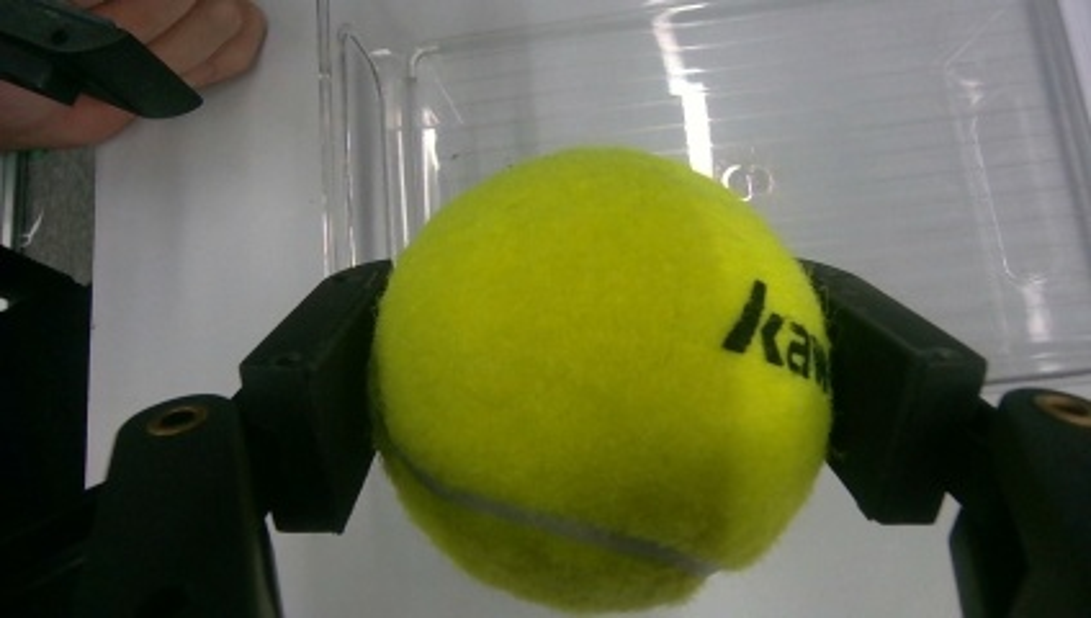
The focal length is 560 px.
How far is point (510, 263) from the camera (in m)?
0.071
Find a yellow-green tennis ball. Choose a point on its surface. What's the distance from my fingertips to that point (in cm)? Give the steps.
Where the fingertips would meet: pixel (588, 351), depth: about 11.2 cm
Yellow-green tennis ball: pixel (600, 361), depth: about 6.5 cm
Forward = object depth - fingertip depth = 6.5 - 11.2 = -4.7 cm
Right of the fingertips: about -0.2 cm
Down from the fingertips: about -0.2 cm
Total distance = sqrt(forward^2 + right^2 + down^2) = sqrt((-4.7)^2 + (-0.2)^2 + (-0.2)^2) = 4.7 cm
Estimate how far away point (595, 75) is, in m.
0.225
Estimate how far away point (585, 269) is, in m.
0.069
